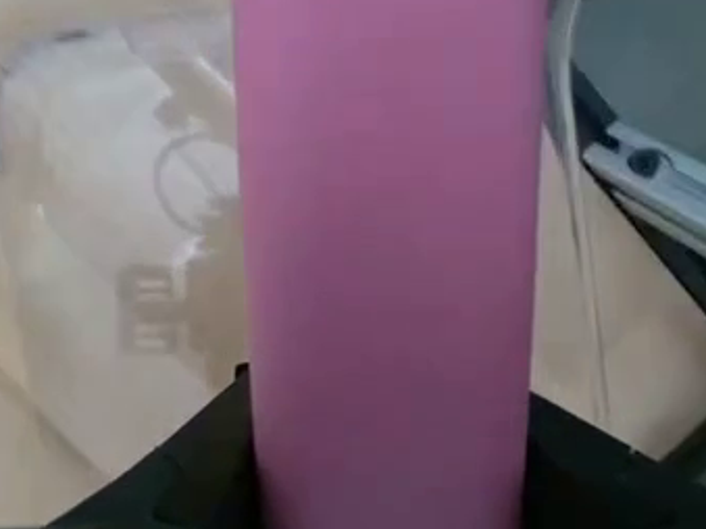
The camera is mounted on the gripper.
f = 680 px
Please determine how far apart the pink stapler at (388, 261) and point (452, 413) are. Use centimeters. Format: JSON Answer: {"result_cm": 1.8}
Distance from point (173, 232) to point (113, 98)? Use centimeters. Format: JSON Answer: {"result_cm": 4.9}
Measure point (3, 219) to point (611, 328), straight line. Use centimeters. Format: JSON Answer: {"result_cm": 22.2}
Point (3, 219) is further than the pink stapler at (388, 261) by how much? Use centimeters. Format: JSON Answer: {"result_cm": 15.2}
Distance of point (611, 328) from the lens? Use centimeters. Format: JSON Answer: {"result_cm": 26.0}
